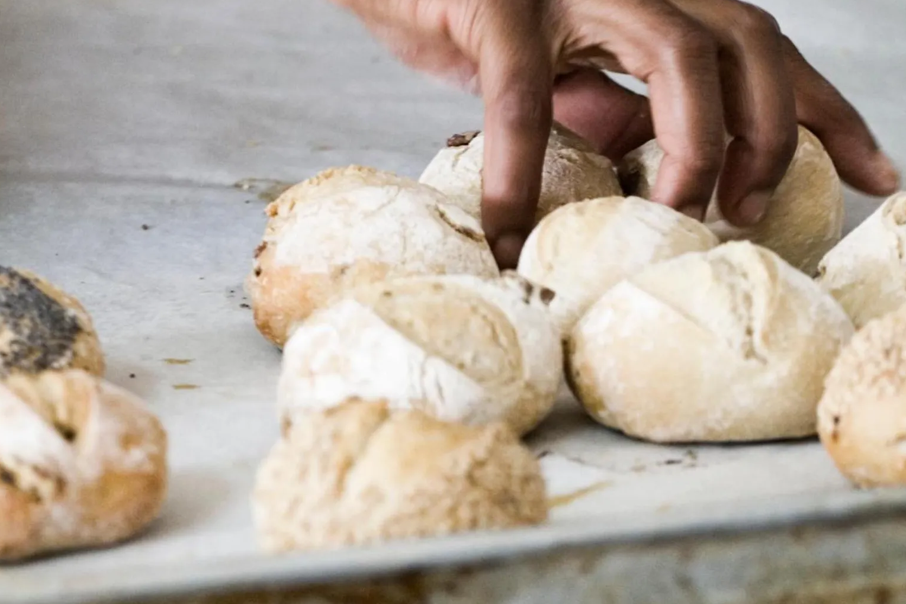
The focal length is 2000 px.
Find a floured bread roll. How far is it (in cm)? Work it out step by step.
Pixel: (392, 479)
Endpoints: (256, 486), (540, 472)
Size in the image = sqrt((540 - 256)**2 + (486 - 472)**2) = 284 px
Actual size ~ 8.0 cm
Depth = focal length * actual size / size in the image = 2000 * 8.0 / 284 = 56.3 cm
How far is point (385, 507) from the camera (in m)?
0.552
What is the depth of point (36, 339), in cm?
69.2
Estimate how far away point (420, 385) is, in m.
0.643
